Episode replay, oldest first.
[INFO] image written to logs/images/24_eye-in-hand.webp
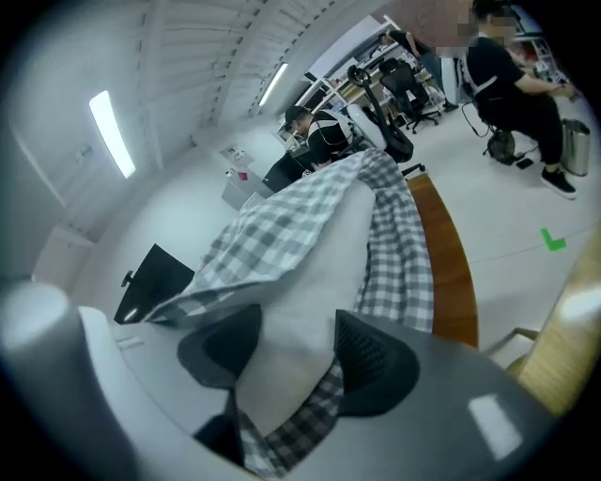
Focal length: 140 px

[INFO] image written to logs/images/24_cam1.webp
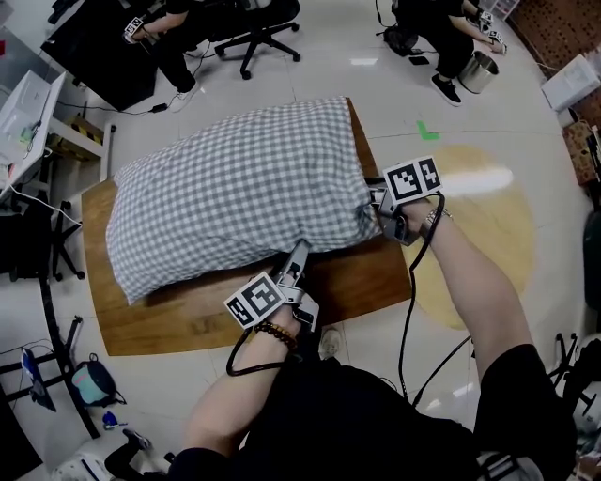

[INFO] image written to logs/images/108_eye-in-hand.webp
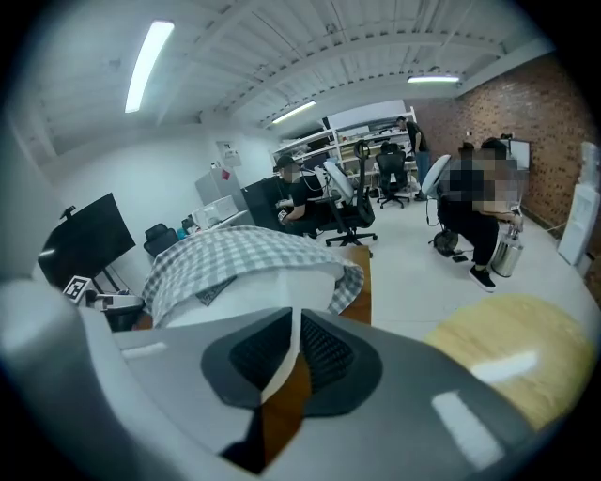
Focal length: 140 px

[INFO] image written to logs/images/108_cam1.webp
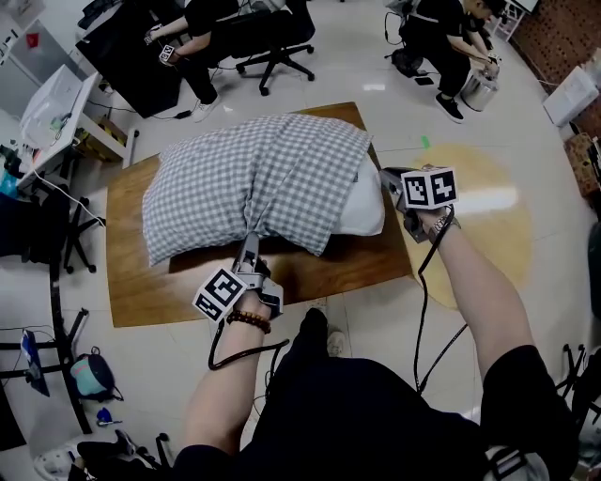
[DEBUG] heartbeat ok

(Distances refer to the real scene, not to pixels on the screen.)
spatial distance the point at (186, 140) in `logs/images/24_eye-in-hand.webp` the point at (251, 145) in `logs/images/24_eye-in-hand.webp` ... 4.4 ft
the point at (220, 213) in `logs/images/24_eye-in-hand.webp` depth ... 7.1 ft
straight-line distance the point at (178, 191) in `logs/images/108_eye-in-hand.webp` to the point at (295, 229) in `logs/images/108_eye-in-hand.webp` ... 6.3 ft
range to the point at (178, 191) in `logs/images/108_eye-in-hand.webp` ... 5.8 ft
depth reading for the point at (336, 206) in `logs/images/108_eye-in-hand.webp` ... 4.2 ft
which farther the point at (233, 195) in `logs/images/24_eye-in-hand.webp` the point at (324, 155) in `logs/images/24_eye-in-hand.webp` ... the point at (233, 195) in `logs/images/24_eye-in-hand.webp`
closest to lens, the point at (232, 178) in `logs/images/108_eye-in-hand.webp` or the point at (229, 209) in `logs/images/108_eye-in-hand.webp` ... the point at (229, 209) in `logs/images/108_eye-in-hand.webp`
